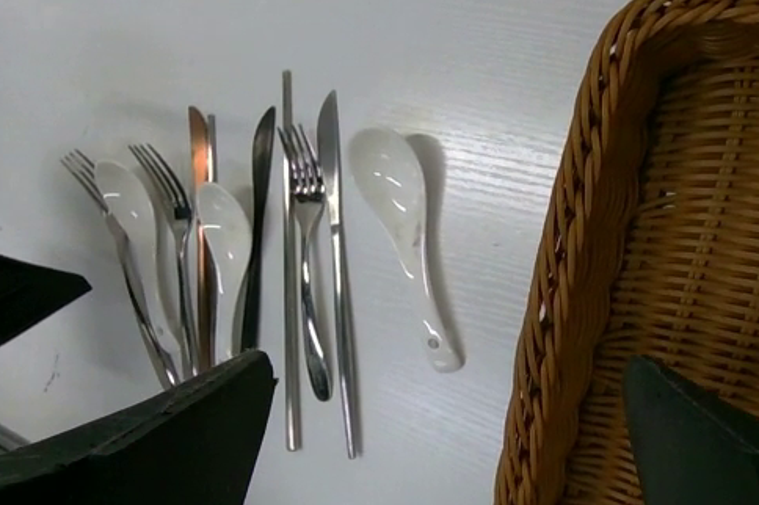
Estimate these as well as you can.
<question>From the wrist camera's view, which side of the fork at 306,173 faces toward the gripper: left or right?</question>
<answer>right</answer>
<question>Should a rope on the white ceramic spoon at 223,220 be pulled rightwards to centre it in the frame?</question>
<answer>yes</answer>
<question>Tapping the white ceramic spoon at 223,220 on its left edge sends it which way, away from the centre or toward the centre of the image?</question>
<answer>toward the centre</answer>
